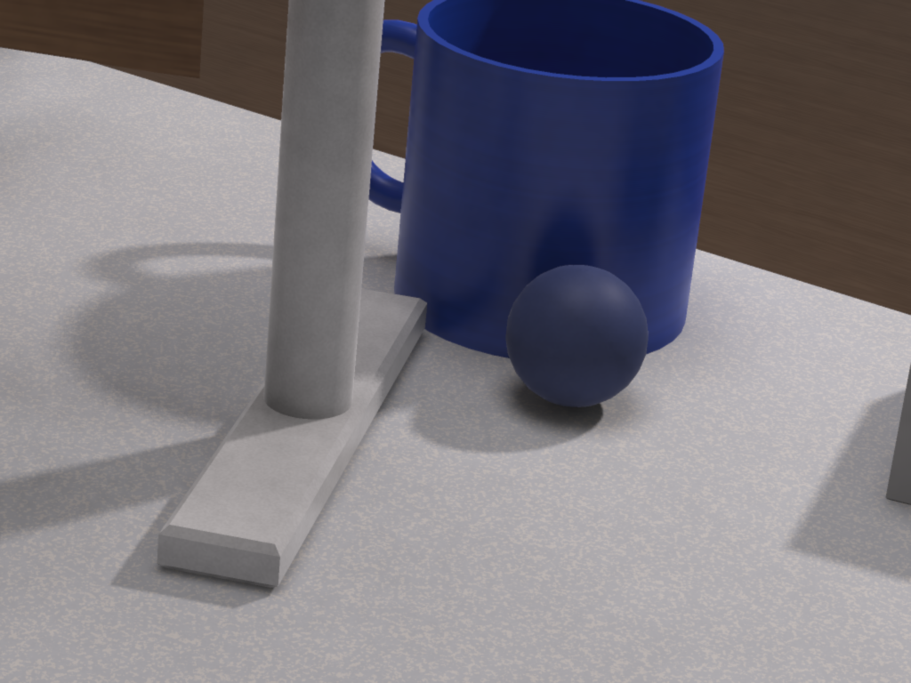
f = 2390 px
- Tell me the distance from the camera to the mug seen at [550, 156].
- 67 cm.
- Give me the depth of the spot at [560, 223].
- 68 cm.
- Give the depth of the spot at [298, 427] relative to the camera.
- 62 cm.
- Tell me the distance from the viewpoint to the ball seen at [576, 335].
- 65 cm.
